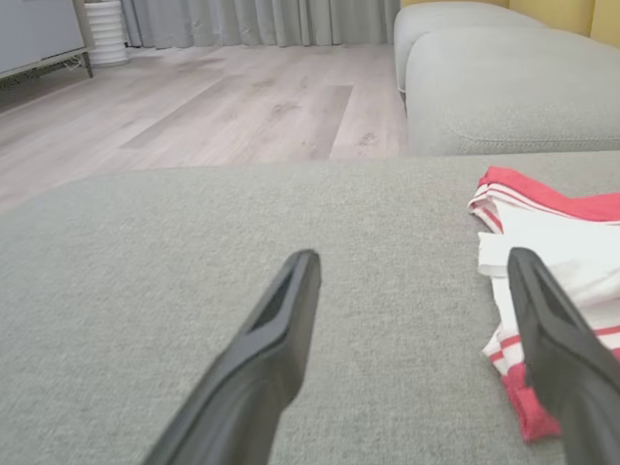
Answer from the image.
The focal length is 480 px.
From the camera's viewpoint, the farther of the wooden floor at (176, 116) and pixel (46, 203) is the wooden floor at (176, 116).
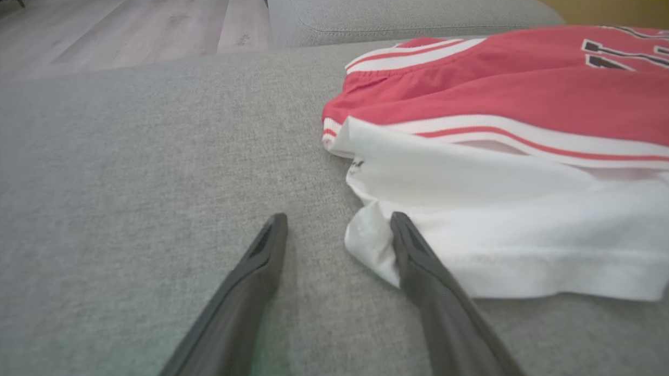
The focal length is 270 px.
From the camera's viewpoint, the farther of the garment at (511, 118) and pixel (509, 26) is pixel (509, 26).
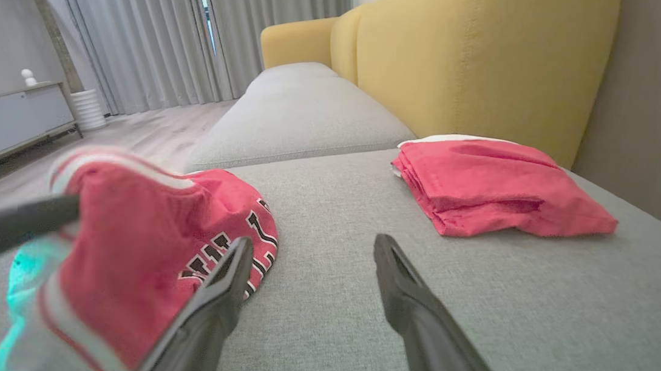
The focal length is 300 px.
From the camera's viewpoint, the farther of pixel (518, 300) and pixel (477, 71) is pixel (477, 71).
